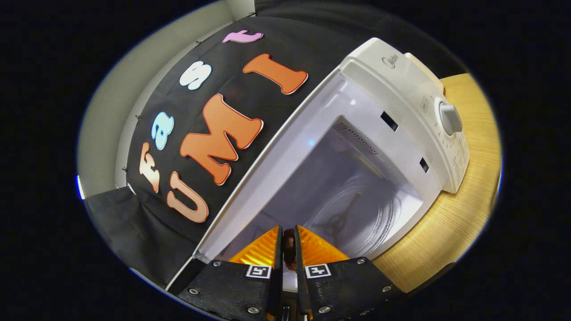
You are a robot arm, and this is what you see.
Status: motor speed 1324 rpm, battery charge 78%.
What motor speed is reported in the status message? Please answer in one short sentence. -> The reported motor speed is 1324 rpm.
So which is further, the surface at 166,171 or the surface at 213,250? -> the surface at 166,171
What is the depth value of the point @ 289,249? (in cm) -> around 10.1cm
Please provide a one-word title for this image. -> Microwave
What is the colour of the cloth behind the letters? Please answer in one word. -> Black
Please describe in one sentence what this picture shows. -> A wide-angle view shows a gripper in front of an open white microwave on a wooden surface, with colourful letters on a black cloth beside it.
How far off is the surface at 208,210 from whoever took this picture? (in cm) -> around 56.9cm
